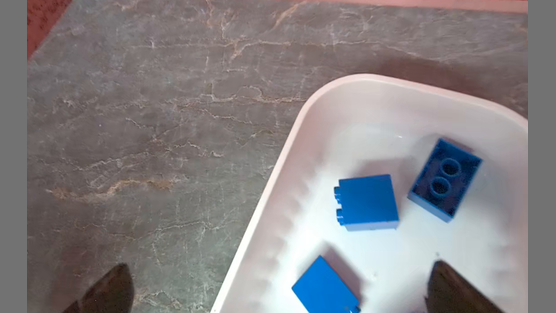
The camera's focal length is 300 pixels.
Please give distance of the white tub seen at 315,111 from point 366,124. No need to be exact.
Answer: Point 366,124 lies at a distance from the white tub seen at 315,111 of about 6 cm.
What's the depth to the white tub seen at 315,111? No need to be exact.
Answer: The distance between the camera and the white tub seen at 315,111 comes out to 24 cm.
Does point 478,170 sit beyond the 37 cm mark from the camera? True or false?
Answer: False
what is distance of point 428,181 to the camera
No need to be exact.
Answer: The camera sees point 428,181 at a depth of 24 cm.
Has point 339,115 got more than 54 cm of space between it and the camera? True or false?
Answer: False
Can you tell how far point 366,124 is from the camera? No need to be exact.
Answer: Relative to the camera, point 366,124 sits at a depth of 27 cm.
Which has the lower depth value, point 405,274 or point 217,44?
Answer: Of point 217,44 and point 405,274, the one nearer the lens is point 405,274.
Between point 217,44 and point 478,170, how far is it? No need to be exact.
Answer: Going straight from point 478,170 to point 217,44 covers 31 cm.
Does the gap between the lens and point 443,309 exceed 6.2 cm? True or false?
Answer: True
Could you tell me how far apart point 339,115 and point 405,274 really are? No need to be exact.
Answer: The segment joining point 339,115 and point 405,274 has a length of 12 cm.
